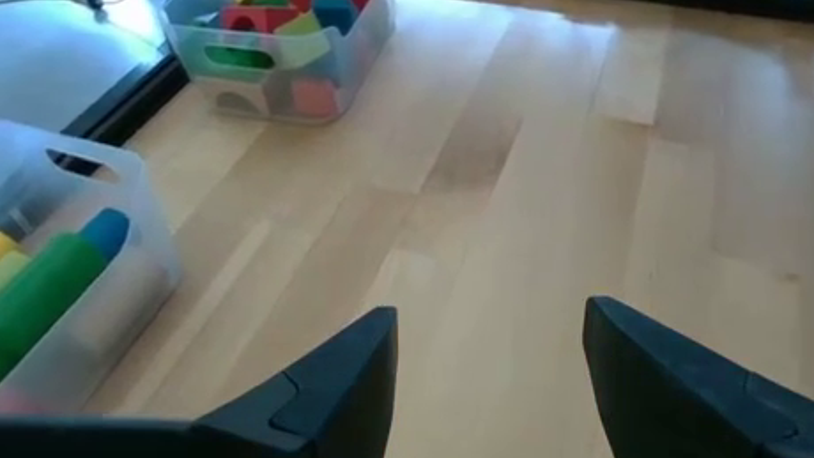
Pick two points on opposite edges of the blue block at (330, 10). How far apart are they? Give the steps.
Real size ≈ 3.3 cm
Endpoints: (314, 3), (355, 20)
Size in pixels = sqrt((355 - 314)^2 + (20 - 3)^2) = 44 px
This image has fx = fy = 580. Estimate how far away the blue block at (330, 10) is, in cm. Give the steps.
Depth = focal length * real size / size in pixels = 580 * 3.3 / 44 = 43.5 cm
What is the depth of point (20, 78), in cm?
213.0
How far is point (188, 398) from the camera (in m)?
0.304
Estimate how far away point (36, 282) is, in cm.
29.0
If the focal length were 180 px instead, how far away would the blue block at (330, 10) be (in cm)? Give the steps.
Depth = focal length * real size / size in pixels = 180 * 3.3 / 44 = 13.5 cm
